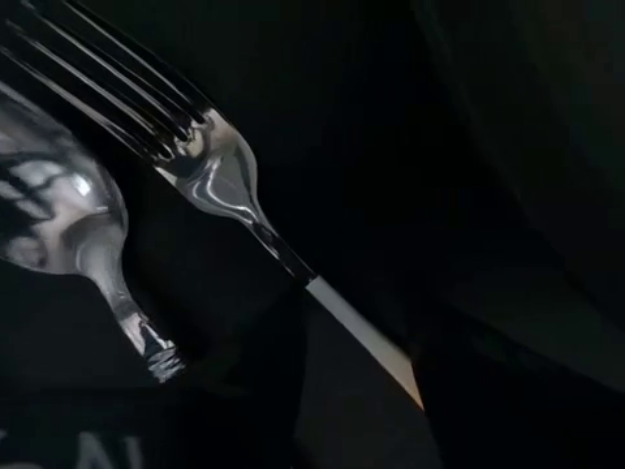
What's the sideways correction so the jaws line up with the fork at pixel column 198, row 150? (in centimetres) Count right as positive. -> -3.8
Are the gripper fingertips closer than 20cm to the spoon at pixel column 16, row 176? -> yes
